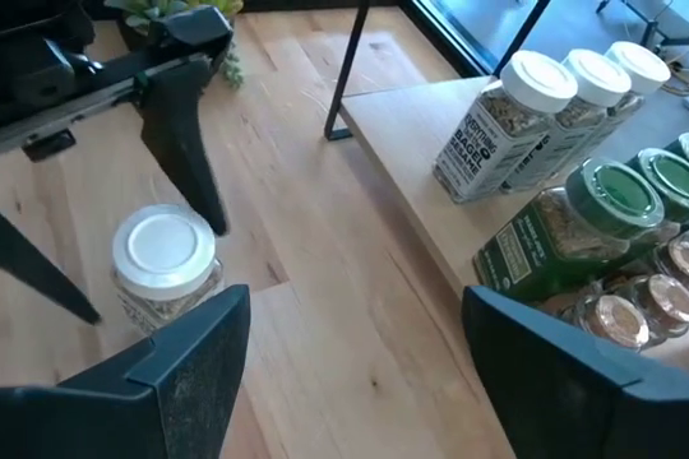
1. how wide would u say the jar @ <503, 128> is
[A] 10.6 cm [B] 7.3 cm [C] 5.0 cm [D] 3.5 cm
[C]
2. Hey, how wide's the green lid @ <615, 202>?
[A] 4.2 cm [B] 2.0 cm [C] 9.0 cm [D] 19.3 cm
[A]
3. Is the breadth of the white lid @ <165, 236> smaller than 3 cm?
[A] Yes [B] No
[B]
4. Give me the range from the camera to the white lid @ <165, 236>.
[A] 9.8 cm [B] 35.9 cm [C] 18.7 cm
[C]
